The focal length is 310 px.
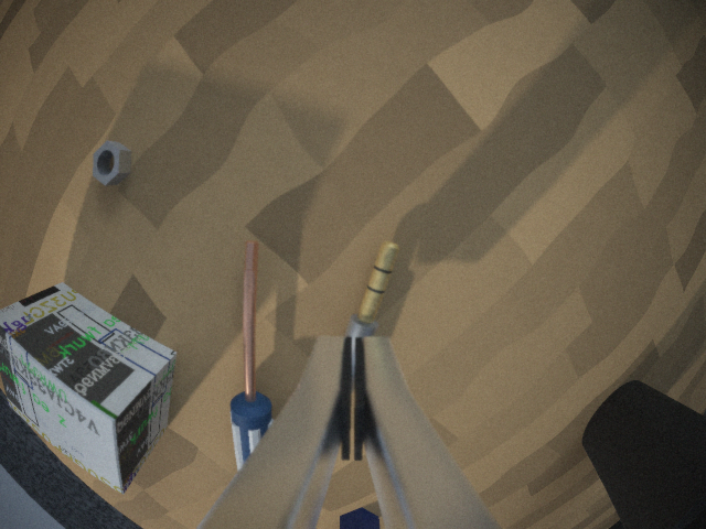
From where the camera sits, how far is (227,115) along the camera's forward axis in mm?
100

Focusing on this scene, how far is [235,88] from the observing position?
0.098 metres

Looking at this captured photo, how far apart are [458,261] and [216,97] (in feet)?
0.363

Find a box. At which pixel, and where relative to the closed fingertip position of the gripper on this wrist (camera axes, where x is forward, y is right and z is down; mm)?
[86,381], offset (-20, -95, 10)

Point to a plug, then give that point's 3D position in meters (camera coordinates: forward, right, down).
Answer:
(372,299), at (0.108, 0.007, 0.012)

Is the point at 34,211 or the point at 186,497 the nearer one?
the point at 34,211

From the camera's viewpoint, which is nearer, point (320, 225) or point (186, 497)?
point (320, 225)

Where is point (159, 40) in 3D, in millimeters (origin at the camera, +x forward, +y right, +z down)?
(91, -81, -94)

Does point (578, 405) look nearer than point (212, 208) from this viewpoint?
No

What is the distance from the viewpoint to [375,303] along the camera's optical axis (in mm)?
109

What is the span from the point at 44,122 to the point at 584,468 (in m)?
0.403

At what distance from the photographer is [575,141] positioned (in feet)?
0.338

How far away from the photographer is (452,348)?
0.123 meters

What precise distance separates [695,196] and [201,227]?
27.0cm

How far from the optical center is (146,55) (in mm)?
92

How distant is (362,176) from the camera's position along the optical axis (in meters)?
0.107

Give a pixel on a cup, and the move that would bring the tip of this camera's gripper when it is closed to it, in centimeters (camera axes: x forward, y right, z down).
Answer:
(634,445), offset (-0.2, 14.6, 6.3)

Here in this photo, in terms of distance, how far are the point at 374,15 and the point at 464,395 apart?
0.535 ft

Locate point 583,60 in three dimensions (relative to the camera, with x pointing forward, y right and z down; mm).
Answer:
(94, 104, -92)

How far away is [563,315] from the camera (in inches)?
4.77

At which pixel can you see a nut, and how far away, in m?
(105, 163), 0.099 m

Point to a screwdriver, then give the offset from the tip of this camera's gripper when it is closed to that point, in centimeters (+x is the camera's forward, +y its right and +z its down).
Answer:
(249, 403), offset (1.5, -4.2, 2.5)

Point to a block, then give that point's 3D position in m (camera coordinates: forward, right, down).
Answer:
(360, 519), at (0.140, 0.004, 0.148)
